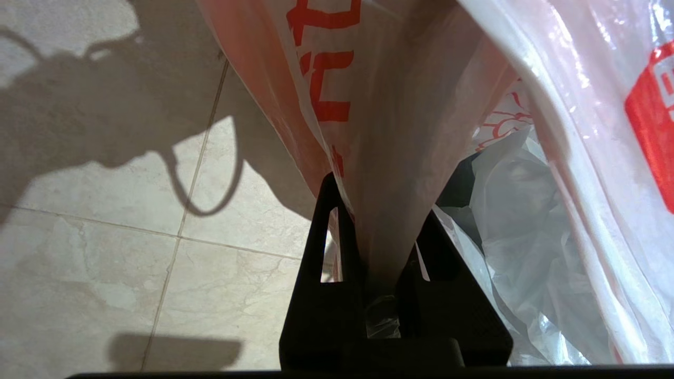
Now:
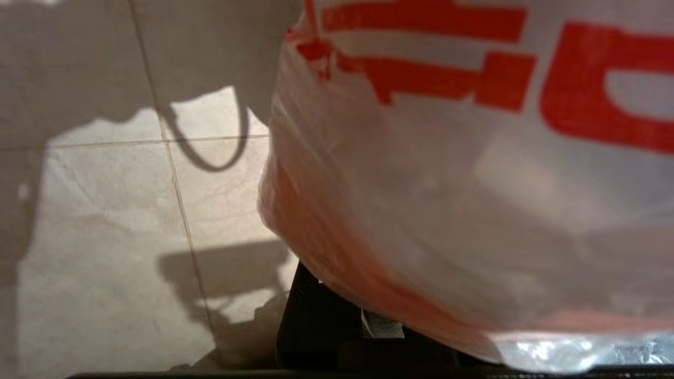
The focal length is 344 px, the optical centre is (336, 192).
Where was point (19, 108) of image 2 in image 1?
[76, 185]
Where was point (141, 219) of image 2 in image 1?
[121, 296]
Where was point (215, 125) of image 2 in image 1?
[225, 234]
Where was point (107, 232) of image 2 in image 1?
[82, 301]
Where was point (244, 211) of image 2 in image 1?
[215, 310]
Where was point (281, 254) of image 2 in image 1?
[231, 357]
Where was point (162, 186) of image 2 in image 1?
[157, 271]
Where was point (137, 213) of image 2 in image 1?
[120, 289]
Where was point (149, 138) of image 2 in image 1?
[167, 231]
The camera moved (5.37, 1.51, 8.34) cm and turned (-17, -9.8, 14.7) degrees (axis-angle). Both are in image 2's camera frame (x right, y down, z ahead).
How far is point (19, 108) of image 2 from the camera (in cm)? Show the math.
Match in image 1: (76, 185)
Lens distortion: small
With the camera's turn undone = (76, 185) rotated by (17, 9.8, -14.7) degrees = (147, 142)
Disparity in x = 147 - 19 = 128 px
Pixels from centre = 147 - 336 = -189 px
Depth = (focal length * move right - pixels from centre * move ahead) / disparity = (344 * 5.37 - (-189) * 8.34) / 128 = (1847.28 - (-1576.26)) / 128 = 3423.54 / 128 = 26.7 cm
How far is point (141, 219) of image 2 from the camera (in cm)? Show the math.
Match in image 1: (121, 296)
Lens distortion: small
With the camera's turn undone = (121, 296) rotated by (17, 9.8, -14.7) degrees = (221, 225)
Disparity in x = 221 - 141 = 80 px
Pixels from centre = 221 - 336 = -115 px
Depth = (focal length * move right - pixels from centre * move ahead) / disparity = (344 * 5.37 - (-115) * 8.34) / 80 = (1847.28 - (-959.1)) / 80 = 2806.38 / 80 = 35.1 cm
